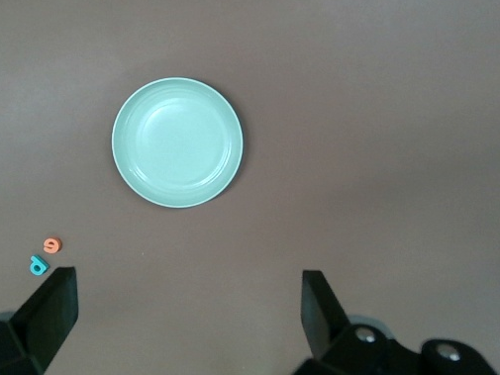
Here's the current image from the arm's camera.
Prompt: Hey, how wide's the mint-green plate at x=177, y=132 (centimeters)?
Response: Approximately 19.9 centimeters.

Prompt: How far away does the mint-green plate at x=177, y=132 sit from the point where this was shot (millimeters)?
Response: Approximately 600 millimeters.

